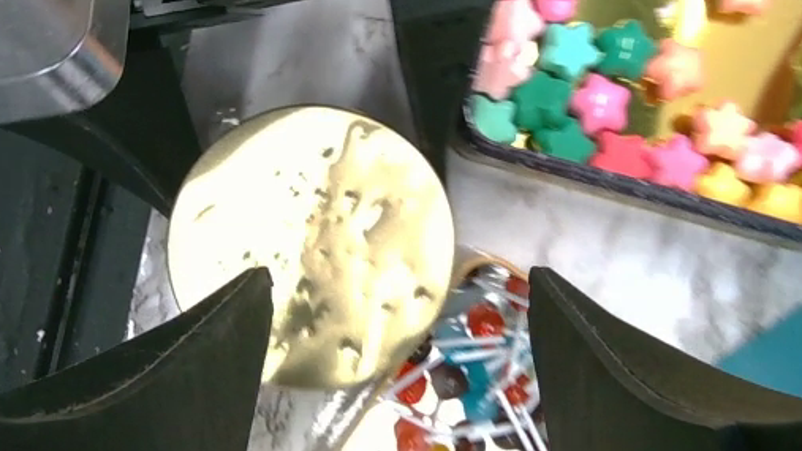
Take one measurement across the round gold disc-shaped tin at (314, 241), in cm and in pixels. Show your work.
Physical span ≈ 8.0 cm
Opposite edges: (209, 150), (423, 336)
Apparent span = sqrt((423 - 209)^2 + (336 - 150)^2) = 284 px
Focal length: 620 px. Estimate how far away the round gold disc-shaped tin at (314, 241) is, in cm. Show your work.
Distance = focal length * physical span / apparent span = 620 * 8.0 / 284 = 17.5 cm
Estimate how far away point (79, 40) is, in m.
0.075
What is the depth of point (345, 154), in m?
0.178
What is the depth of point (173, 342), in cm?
9.9
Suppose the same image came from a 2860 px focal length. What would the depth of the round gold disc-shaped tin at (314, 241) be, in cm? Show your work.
Distance = focal length * physical span / apparent span = 2860 * 8.0 / 284 = 80.6 cm
